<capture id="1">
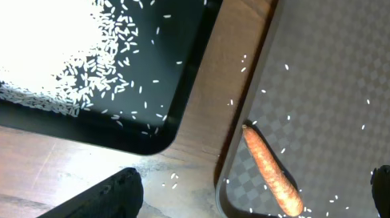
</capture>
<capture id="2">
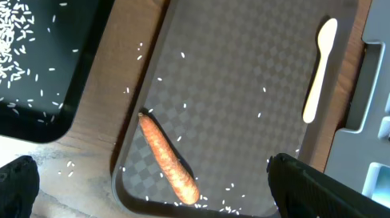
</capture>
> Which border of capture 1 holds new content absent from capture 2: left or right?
left
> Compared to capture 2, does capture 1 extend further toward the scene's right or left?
left
